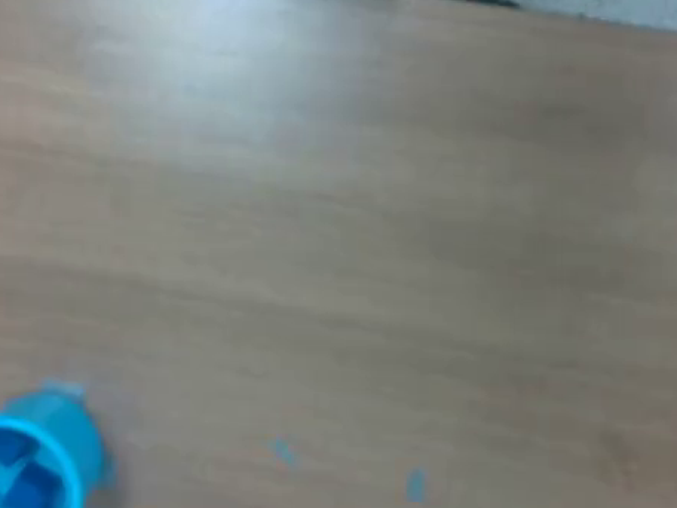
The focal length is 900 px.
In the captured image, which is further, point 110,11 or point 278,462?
point 278,462

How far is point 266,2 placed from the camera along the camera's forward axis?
57.6 centimetres

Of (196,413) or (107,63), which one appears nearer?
(107,63)

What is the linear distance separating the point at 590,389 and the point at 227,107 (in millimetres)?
303

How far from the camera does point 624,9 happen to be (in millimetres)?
1246

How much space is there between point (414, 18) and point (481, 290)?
0.593ft

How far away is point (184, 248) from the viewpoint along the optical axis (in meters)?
0.606

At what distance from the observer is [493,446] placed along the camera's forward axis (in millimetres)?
619

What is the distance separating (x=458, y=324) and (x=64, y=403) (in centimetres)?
27.2

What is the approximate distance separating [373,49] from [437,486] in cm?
29.7

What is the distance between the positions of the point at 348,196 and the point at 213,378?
0.511 ft

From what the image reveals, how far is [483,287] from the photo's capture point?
0.601 m

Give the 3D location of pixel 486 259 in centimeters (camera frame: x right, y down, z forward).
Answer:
(9.7, 0.3, 59.7)

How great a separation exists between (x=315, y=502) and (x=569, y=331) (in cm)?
20.9

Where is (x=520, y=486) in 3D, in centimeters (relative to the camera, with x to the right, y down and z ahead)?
(12.3, 15.8, 62.3)

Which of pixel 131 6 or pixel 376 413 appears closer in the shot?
pixel 131 6

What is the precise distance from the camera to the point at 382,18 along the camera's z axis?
0.574 metres

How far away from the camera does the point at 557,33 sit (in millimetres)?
571

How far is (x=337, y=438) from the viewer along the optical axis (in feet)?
2.045

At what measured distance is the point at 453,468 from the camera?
623 millimetres

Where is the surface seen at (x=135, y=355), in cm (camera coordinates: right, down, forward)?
(-13.9, 7.0, 62.1)
